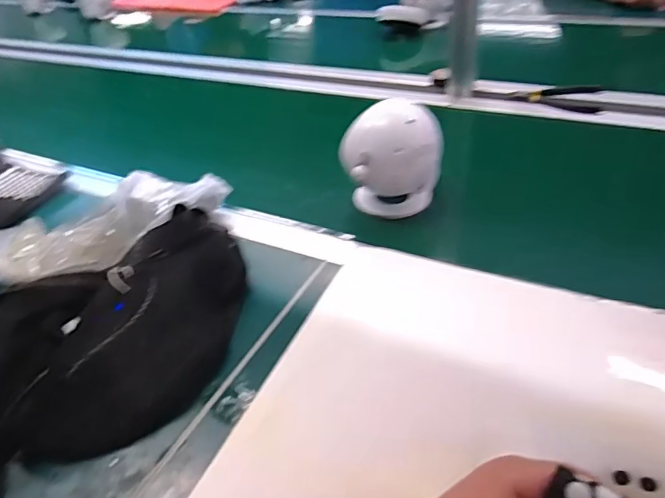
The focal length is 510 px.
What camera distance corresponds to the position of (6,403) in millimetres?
408

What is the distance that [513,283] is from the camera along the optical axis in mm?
537

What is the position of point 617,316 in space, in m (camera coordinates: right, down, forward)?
(0.261, 0.062, 0.475)

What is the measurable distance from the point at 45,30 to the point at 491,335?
218.5cm

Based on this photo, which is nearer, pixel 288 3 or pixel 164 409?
pixel 164 409

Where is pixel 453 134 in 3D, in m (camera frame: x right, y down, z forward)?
(0.239, -0.228, 1.008)

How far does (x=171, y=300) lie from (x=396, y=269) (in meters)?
0.244

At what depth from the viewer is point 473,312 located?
518 mm

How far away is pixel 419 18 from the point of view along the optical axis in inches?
48.32

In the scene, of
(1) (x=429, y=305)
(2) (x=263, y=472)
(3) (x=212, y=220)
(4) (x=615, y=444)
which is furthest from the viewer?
(3) (x=212, y=220)

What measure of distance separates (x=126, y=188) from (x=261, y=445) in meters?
0.396

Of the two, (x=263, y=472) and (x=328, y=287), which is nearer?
(x=263, y=472)

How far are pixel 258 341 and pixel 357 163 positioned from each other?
0.235m

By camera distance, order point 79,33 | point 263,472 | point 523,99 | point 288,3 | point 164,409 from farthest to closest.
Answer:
point 79,33 → point 288,3 → point 523,99 → point 164,409 → point 263,472

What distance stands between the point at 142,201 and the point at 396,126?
1.064ft

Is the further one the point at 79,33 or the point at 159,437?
the point at 79,33

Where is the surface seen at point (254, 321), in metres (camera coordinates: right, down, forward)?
(-0.077, 0.072, 0.505)

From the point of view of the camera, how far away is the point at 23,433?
407 mm

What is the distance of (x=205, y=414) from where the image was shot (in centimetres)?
43.0

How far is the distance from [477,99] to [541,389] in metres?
0.616

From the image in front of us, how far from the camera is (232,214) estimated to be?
2.166 feet

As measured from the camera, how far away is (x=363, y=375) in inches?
17.85

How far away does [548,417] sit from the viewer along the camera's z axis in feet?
1.268
